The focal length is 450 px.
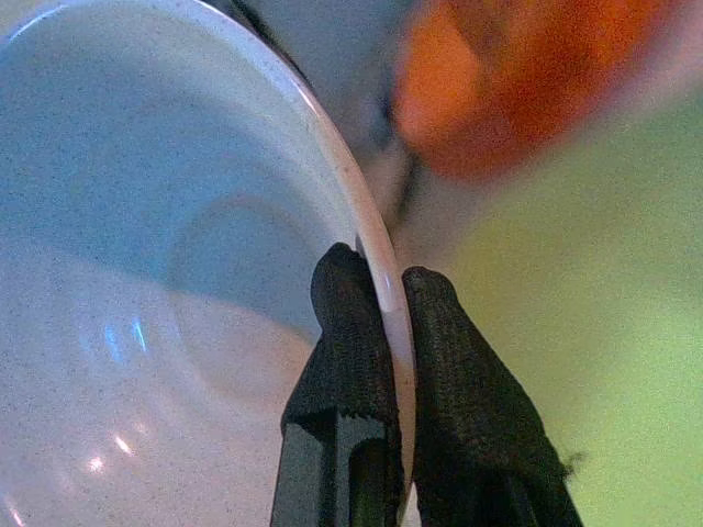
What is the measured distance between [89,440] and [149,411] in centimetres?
2.3

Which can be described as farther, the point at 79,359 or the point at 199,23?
the point at 79,359

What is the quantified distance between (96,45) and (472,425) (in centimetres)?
11.0

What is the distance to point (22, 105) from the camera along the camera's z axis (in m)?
0.118

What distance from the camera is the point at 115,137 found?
128 millimetres

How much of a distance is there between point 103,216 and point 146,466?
8.5cm

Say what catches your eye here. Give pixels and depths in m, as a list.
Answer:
- white bowl [164,286]: 0.152 m

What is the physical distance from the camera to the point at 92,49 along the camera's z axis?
10.1 centimetres

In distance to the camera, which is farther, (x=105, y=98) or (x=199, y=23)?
(x=105, y=98)

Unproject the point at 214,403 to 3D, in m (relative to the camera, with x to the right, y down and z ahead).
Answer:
(-0.046, 0.045, 0.149)

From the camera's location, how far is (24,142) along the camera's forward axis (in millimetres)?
125

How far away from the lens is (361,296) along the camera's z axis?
0.074 metres

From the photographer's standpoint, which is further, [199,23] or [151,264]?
[151,264]

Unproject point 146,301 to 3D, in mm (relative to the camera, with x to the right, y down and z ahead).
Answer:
(-71, 11, 154)

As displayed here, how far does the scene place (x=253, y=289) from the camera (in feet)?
0.450

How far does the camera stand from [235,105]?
0.101m

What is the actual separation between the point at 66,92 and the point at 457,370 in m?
0.120

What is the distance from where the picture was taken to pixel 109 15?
0.087m
